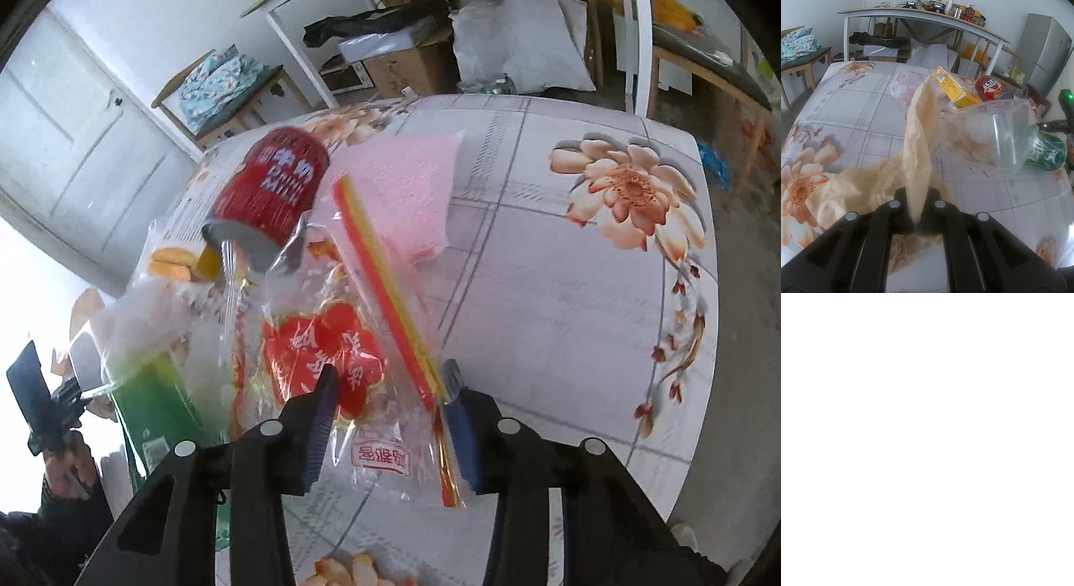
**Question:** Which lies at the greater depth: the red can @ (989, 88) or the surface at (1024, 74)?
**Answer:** The surface at (1024, 74).

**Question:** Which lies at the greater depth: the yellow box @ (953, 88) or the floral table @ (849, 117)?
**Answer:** The yellow box.

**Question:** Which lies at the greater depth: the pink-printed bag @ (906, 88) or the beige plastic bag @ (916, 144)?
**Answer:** The pink-printed bag.

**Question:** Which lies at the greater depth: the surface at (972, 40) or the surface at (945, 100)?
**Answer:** The surface at (972, 40).

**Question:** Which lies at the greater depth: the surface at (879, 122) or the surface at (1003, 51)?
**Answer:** The surface at (1003, 51).

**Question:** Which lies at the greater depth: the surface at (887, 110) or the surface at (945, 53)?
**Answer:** The surface at (945, 53).

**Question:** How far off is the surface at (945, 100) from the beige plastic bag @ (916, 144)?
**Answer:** About 0.21 meters.

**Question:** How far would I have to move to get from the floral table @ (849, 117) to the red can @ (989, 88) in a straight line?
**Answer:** About 0.30 meters.

